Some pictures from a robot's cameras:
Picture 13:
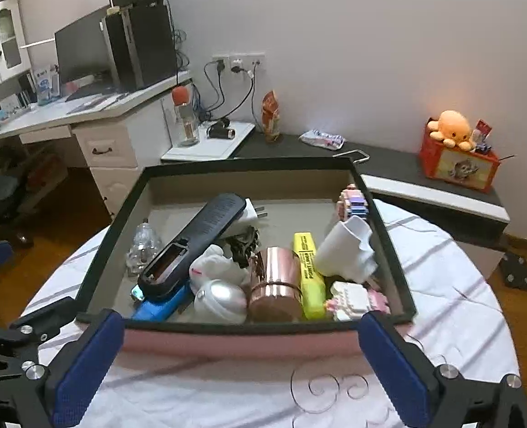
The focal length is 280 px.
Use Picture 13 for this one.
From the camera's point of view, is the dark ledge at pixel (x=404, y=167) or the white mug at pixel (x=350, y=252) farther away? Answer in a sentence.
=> When the white mug at pixel (x=350, y=252) and the dark ledge at pixel (x=404, y=167) are compared by camera distance, the farther is the dark ledge.
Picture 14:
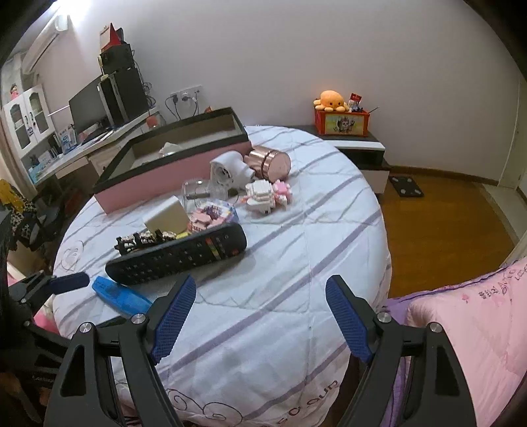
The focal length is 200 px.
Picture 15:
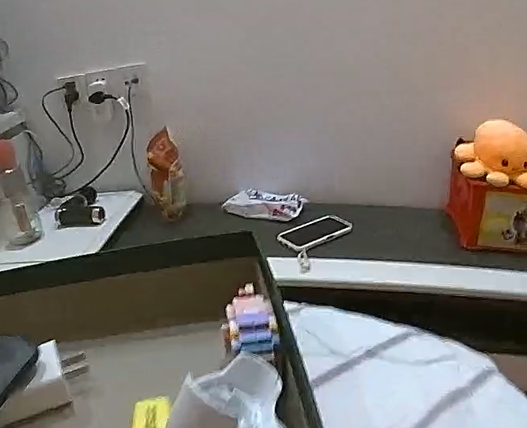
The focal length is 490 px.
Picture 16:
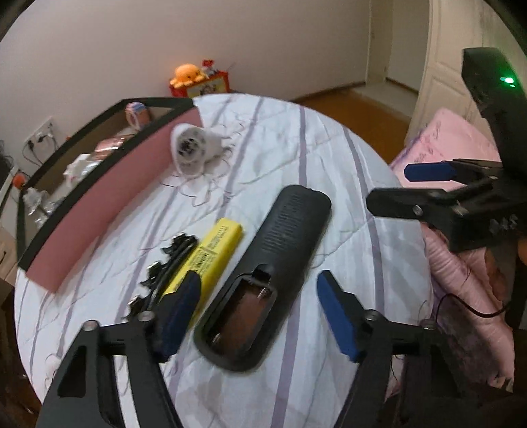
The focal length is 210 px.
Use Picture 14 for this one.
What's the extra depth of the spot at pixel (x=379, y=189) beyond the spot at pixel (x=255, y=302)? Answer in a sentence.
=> With the spot at pixel (x=255, y=302) set to zero depth, the spot at pixel (x=379, y=189) sits at 93.8 centimetres.
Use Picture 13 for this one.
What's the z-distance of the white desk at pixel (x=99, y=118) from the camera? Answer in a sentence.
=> The camera depth at the white desk at pixel (x=99, y=118) is 82.6 centimetres.
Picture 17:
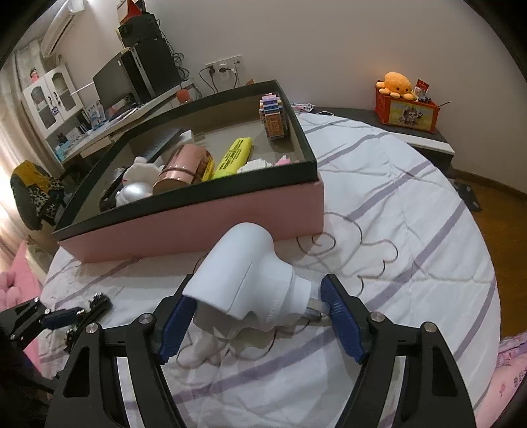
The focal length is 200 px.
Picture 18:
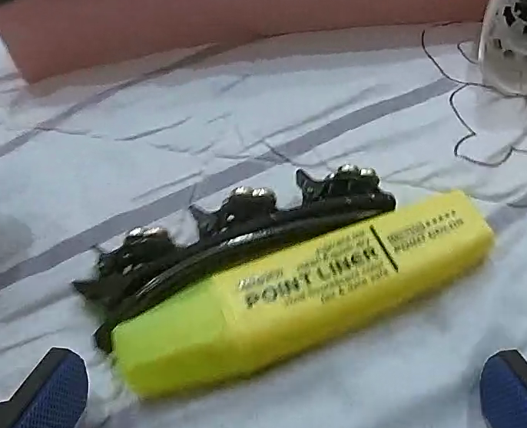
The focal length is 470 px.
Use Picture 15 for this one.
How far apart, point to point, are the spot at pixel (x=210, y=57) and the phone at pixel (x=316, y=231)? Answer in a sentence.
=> The estimated distance from the phone at pixel (x=316, y=231) to the spot at pixel (x=210, y=57) is 46.1 centimetres.
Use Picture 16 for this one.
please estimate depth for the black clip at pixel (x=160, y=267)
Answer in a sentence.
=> Measured from the camera, the black clip at pixel (x=160, y=267) is 13.7 centimetres away.
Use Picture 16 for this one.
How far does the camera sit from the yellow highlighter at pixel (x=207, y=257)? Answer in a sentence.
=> The camera depth at the yellow highlighter at pixel (x=207, y=257) is 13.7 centimetres.
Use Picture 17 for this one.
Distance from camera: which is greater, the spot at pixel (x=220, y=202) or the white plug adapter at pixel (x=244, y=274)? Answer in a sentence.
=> Of the spot at pixel (x=220, y=202) and the white plug adapter at pixel (x=244, y=274), the one sitting further away is the spot at pixel (x=220, y=202).
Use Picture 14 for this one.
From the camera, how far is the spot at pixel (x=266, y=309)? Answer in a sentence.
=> Measured from the camera, the spot at pixel (x=266, y=309) is 14.4 centimetres away.
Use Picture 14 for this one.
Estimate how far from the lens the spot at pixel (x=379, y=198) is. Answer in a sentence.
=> The distance from the camera to the spot at pixel (x=379, y=198) is 116.6 centimetres.
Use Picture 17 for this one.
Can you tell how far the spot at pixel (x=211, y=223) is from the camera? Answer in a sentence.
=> Judging by eye, the spot at pixel (x=211, y=223) is 12.4 centimetres from the camera.
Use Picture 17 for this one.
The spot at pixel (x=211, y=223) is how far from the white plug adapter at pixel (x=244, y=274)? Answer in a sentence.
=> The Euclidean distance from the white plug adapter at pixel (x=244, y=274) to the spot at pixel (x=211, y=223) measures 5.5 centimetres.
